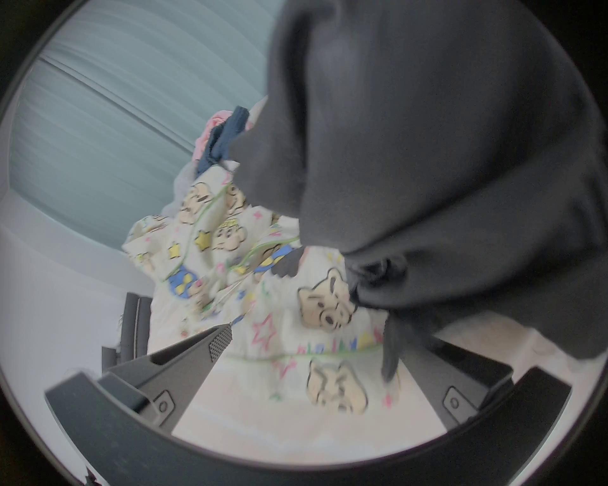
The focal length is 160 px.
<question>What depth would a depth sensor at the camera report for the point at column 208, row 192?</question>
<answer>16 cm</answer>
<question>I need to know which of the point at column 166, row 259 and the point at column 193, row 121 is farther from the camera.</question>
<answer>The point at column 193, row 121</answer>
<question>Find the distance between the point at column 166, row 259 and the point at column 193, row 121.</question>
<answer>122 cm</answer>
<question>The point at column 229, row 215 is how far from the camera?</question>
<answer>16 cm</answer>
<question>Tell me the distance from the viewpoint to the point at column 239, row 252.</question>
<answer>14 cm</answer>
<question>Please report the distance between the lens and the point at column 273, row 264.</question>
<answer>14 cm</answer>
<question>So how far is the point at column 239, row 252 from the point at column 229, row 215?</question>
<answer>4 cm</answer>
<question>From the camera, how far is the point at column 215, row 221?</question>
<answer>15 cm</answer>
